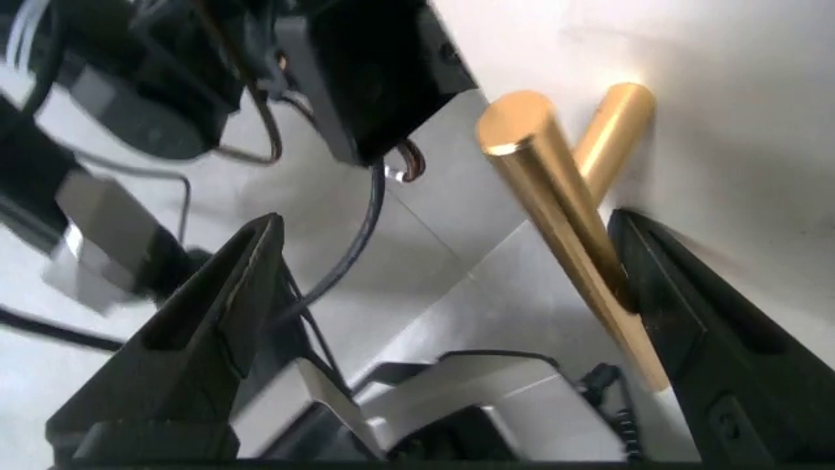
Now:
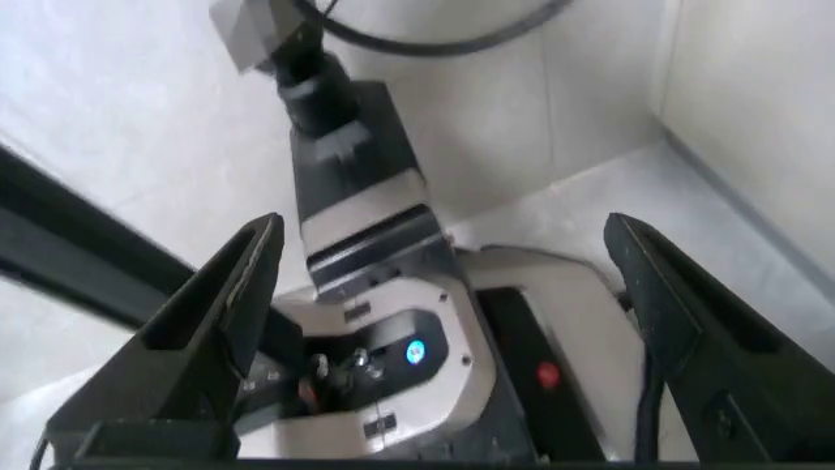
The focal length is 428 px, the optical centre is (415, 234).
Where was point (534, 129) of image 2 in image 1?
[421, 238]
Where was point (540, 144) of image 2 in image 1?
[436, 246]
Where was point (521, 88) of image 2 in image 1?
[385, 211]
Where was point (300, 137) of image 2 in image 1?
hidden
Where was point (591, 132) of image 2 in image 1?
[483, 217]
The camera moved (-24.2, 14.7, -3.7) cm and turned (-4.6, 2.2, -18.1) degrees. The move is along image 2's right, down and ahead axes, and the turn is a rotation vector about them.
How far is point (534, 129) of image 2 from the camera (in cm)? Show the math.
Match in image 1: (421, 238)
Lens distortion: small
Without the rotation = (421, 238) rotated by (4.6, -2.2, 18.1) degrees = (409, 203)
Parallax in x = 409 − 534 = -125 px
Pixels from centre = 409 − 415 = -6 px
Depth = (focal length × move right − pixels from centre × move ahead) ÷ parallax = (428 × (-24.2) − (-6) × (-3.7)) ÷ (-125) = (-10357.6 − 22.2) ÷ (-125) = -10379.8 ÷ (-125) = 83.0 cm
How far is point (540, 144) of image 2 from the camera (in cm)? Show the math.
Match in image 1: (436, 246)
Lens distortion: small
Without the rotation = (436, 246) rotated by (4.6, -2.2, 18.1) degrees = (420, 216)
Parallax in x = 420 − 540 = -120 px
Pixels from centre = 420 − 415 = 5 px
Depth = (focal length × move right − pixels from centre × move ahead) ÷ parallax = (428 × (-24.2) − 5 × (-3.7)) ÷ (-120) = (-10357.6 − (-18.5)) ÷ (-120) = -10339.1 ÷ (-120) = 86.2 cm
